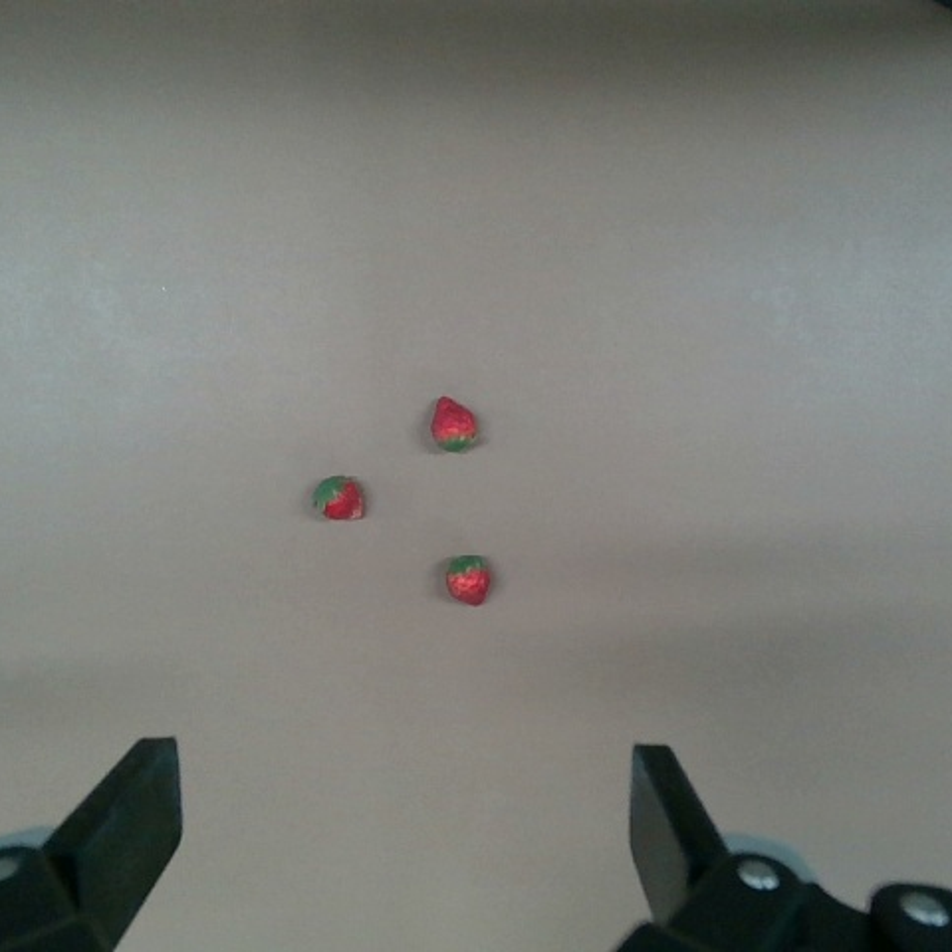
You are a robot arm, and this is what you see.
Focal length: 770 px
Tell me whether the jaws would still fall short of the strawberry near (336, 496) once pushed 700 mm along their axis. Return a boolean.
false
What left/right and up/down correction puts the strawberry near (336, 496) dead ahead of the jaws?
Approximately 75 mm to the left and 4 mm up.
